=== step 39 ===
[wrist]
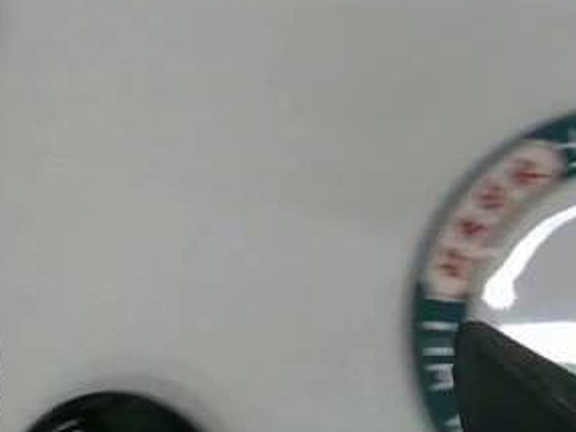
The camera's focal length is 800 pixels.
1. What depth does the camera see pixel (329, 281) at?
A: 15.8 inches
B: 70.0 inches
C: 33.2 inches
A
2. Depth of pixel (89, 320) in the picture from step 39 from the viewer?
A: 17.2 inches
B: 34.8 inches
A
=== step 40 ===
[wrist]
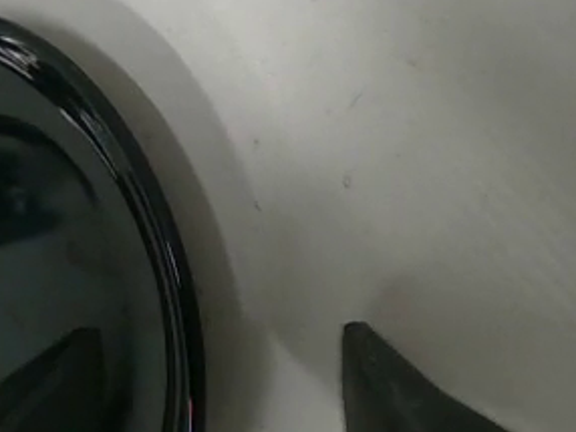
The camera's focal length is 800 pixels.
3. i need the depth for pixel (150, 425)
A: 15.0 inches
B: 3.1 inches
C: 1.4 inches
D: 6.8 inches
D
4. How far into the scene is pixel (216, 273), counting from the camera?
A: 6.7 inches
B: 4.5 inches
A
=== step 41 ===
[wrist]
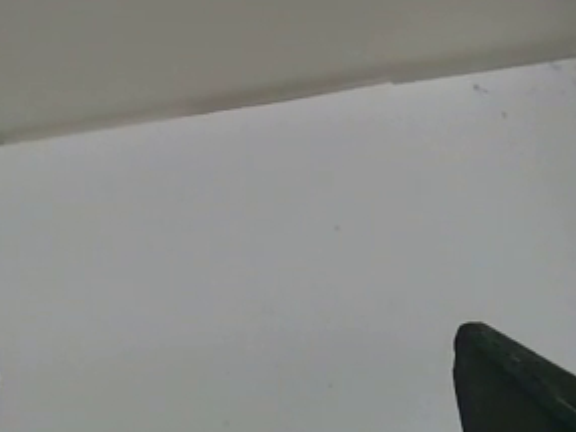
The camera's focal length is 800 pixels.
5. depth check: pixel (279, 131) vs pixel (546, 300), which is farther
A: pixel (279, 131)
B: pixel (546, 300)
A
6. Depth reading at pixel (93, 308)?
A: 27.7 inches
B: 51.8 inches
A
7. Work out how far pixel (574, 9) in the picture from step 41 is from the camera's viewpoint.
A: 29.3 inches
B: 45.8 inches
A
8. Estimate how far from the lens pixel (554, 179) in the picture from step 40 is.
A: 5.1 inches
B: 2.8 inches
A
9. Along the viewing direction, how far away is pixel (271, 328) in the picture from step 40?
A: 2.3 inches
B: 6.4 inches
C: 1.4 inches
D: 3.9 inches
B
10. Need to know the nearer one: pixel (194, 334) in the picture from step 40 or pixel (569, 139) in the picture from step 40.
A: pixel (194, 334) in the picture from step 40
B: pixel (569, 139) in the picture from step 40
B
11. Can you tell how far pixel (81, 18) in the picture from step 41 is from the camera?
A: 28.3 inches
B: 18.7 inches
A
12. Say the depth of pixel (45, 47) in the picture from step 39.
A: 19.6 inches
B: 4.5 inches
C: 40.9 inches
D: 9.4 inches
A
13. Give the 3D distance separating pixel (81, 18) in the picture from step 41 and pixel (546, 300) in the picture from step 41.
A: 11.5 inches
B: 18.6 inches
B
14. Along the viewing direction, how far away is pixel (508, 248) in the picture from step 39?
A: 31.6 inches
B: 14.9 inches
B
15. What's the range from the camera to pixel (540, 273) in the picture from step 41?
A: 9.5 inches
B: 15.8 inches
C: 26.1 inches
C
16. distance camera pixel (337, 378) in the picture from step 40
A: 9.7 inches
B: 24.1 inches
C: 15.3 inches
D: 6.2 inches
D
